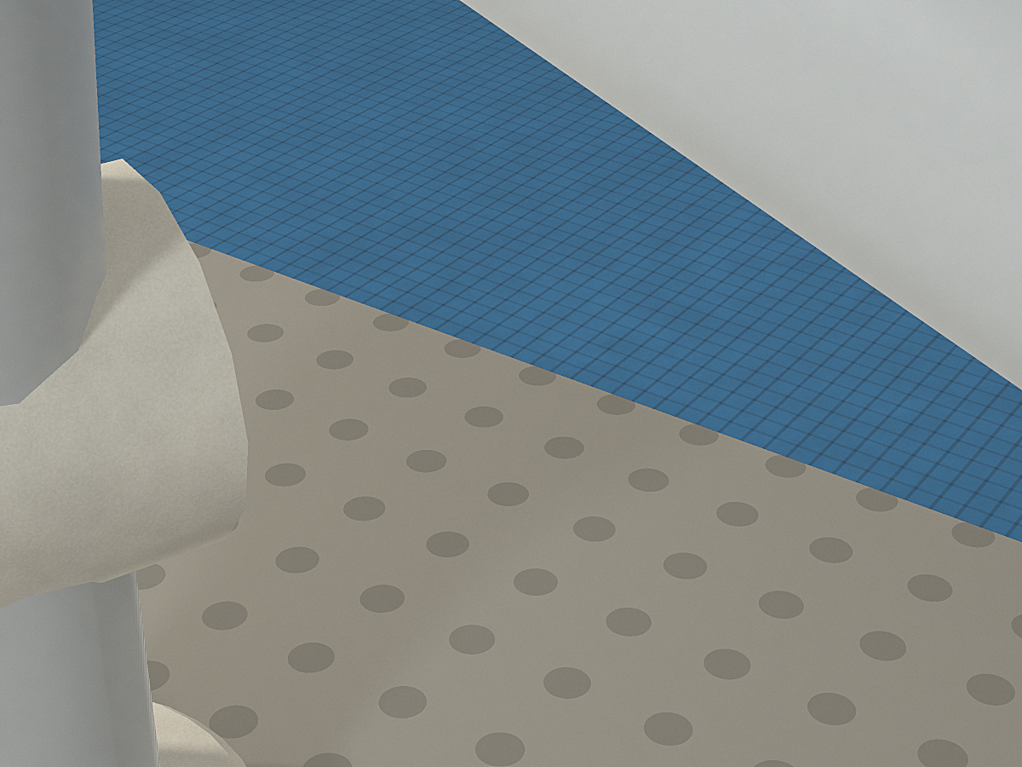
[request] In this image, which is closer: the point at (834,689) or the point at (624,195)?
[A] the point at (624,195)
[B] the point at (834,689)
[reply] B
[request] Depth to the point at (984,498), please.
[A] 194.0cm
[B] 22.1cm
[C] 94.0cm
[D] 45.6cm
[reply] A
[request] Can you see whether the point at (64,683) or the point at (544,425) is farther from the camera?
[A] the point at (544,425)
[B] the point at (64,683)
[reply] A
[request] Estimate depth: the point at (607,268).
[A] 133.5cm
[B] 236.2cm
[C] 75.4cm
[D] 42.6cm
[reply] B
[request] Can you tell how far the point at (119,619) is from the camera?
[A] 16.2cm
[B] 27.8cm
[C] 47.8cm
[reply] C
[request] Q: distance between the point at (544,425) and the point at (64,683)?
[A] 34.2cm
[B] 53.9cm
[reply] A
